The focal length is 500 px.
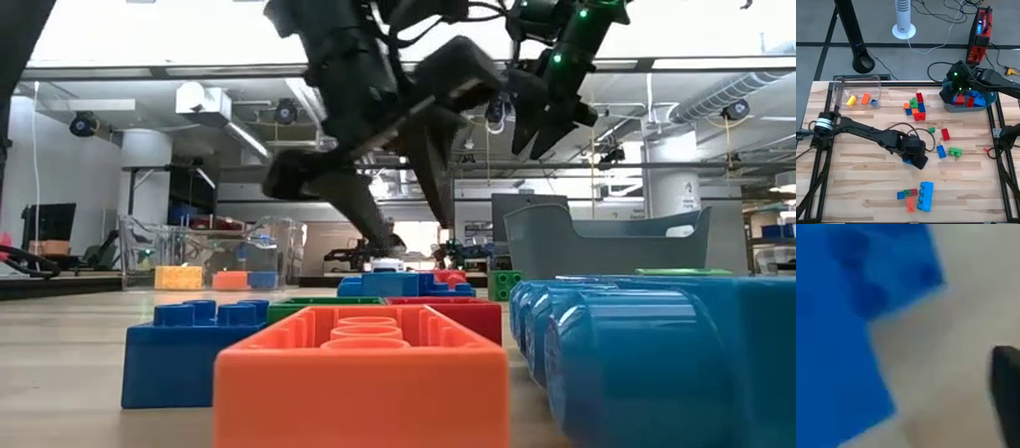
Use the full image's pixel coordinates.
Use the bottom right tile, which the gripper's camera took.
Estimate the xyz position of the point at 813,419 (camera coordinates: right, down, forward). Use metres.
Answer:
(-0.025, 0.021, 0.128)

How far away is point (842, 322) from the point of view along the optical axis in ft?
0.41

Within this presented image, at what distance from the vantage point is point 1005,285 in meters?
0.18

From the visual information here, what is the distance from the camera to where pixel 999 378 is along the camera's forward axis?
0.349ft

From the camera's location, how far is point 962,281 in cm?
17.5

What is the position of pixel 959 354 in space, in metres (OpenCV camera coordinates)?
(0.018, 0.006, 0.183)

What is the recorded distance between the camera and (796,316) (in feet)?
0.39

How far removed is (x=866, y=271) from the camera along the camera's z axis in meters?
0.14

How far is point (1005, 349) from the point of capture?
0.351 feet

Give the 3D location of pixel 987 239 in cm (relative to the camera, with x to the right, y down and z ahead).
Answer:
(2.7, -3.4, 17.5)

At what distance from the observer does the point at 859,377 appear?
0.13 m

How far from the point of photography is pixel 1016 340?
0.633ft
